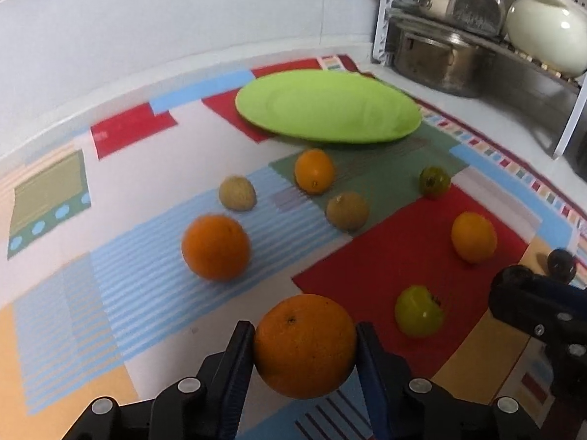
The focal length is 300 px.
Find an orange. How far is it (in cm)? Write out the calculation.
Pixel: (306, 339)
Endpoints: (253, 344), (355, 348)
Apparent size = √((355 - 253)² + (348 - 344)²) = 102 px
True size ≈ 3.6 cm
Depth = focal length × true size / apparent size = 300 × 3.6 / 102 = 10.6 cm
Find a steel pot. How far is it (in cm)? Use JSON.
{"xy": [442, 62], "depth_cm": 39.8}
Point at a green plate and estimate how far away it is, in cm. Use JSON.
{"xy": [322, 106], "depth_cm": 33.9}
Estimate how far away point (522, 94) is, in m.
0.456
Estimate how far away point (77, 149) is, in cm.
27.9
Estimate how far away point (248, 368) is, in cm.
9.8
